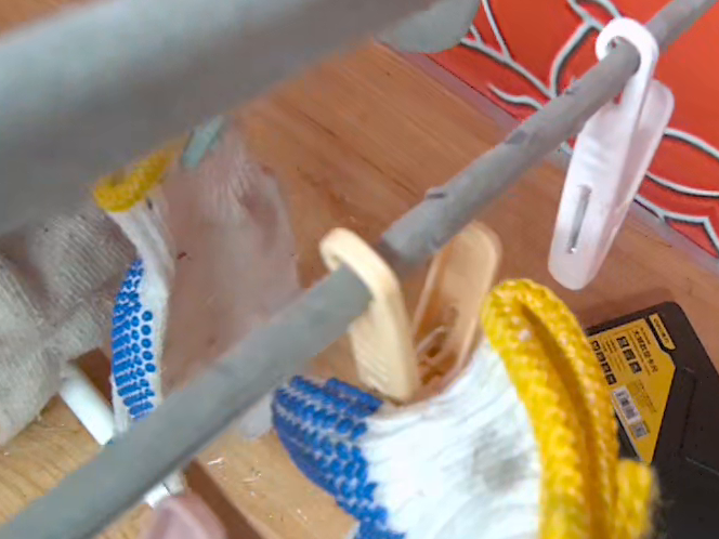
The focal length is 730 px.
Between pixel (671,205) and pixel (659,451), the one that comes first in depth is pixel (659,451).
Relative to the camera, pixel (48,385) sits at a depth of 390 mm.
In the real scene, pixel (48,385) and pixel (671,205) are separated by 403 mm, point to point.
